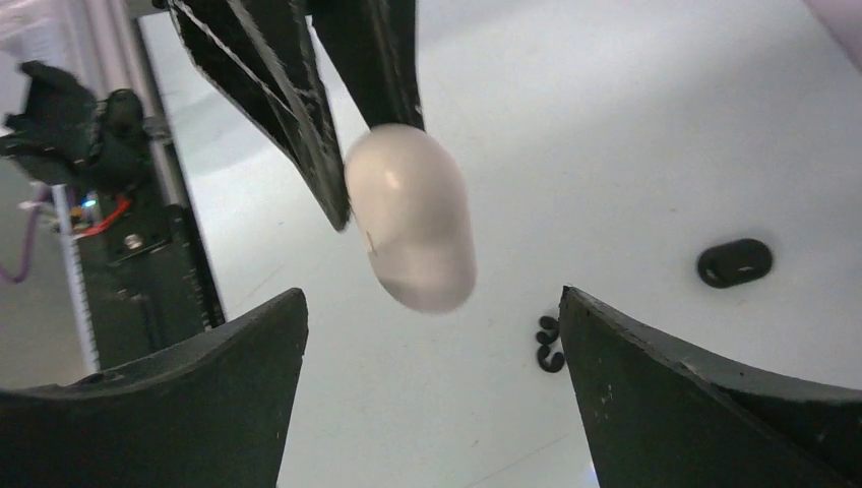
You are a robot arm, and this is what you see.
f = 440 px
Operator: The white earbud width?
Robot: about 3.3 cm
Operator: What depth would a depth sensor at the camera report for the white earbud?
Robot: about 11.8 cm
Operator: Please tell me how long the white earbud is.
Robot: about 5.9 cm
